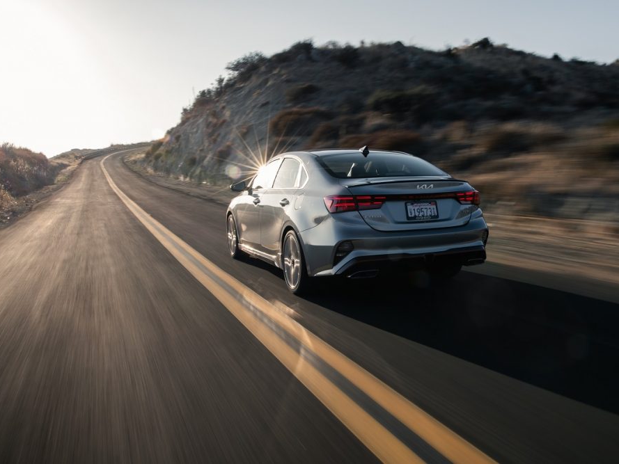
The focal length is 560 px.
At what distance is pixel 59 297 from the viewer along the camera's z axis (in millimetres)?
6270

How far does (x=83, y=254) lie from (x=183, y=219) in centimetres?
493

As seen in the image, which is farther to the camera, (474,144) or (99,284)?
(474,144)

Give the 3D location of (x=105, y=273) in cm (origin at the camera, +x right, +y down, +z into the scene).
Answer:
(-274, 56, 753)

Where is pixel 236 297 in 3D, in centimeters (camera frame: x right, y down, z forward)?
(-77, 69, 590)

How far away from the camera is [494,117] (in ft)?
69.0

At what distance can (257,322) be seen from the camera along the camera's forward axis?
4935 millimetres

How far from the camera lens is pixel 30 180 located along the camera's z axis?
111ft

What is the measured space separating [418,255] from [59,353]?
3.14 metres

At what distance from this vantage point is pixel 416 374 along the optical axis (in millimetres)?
3612

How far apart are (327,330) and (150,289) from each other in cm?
266

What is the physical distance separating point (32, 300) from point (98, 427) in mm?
3666

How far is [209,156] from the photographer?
119ft

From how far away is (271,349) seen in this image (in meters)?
4.20

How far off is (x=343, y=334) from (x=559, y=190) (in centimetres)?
747

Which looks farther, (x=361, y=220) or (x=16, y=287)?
(x=16, y=287)

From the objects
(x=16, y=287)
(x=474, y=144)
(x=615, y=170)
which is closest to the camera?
(x=16, y=287)

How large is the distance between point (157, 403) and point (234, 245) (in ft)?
17.0

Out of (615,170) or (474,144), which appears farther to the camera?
(474,144)

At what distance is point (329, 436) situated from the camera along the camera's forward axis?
9.16 ft

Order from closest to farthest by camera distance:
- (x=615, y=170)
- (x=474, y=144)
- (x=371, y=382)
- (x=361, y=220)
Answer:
(x=371, y=382) → (x=361, y=220) → (x=615, y=170) → (x=474, y=144)

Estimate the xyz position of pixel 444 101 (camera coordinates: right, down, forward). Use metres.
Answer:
(5.85, -5.67, 24.52)

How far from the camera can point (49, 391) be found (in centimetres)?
357
